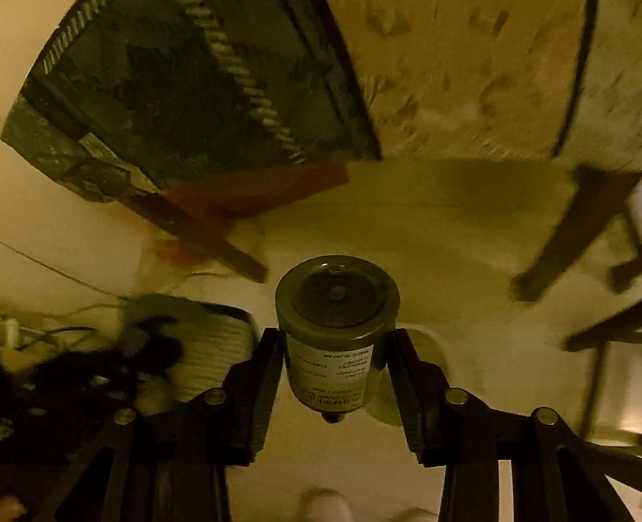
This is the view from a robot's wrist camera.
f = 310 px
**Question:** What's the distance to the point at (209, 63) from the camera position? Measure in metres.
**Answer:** I'd estimate 0.16 m.

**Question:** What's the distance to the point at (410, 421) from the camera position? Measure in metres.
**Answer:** I'd estimate 0.08 m.

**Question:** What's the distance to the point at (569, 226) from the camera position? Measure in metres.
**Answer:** I'd estimate 0.30 m.

